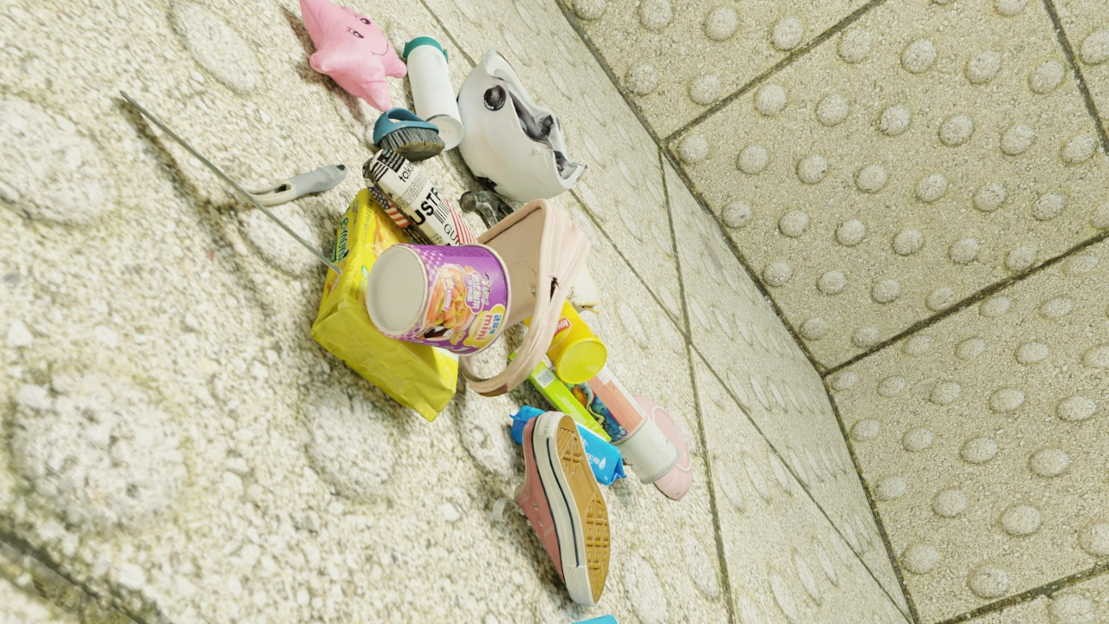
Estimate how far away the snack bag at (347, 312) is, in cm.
83.7
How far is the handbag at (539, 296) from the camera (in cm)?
94.1
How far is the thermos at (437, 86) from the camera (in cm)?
125.2
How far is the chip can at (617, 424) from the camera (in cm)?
111.9
